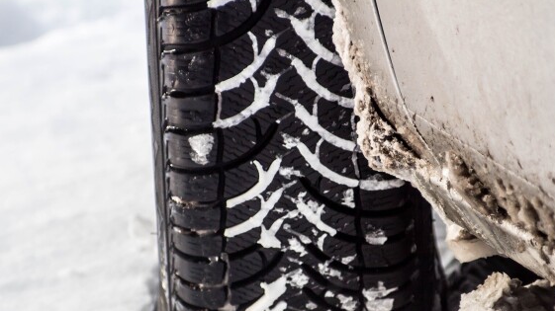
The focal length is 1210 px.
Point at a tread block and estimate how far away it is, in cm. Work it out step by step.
Location: (201, 296)
Endpoints: (174, 288), (226, 303)
Span in pixels = √((226 − 174)² + (303 − 288)²) = 54 px
True span ≈ 3.7 cm
Distance = focal length × true span ÷ span in pixels = 1210 × 3.7 ÷ 54 = 82.9 cm
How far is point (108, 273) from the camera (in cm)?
97.3
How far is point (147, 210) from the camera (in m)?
1.088
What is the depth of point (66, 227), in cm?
106.9
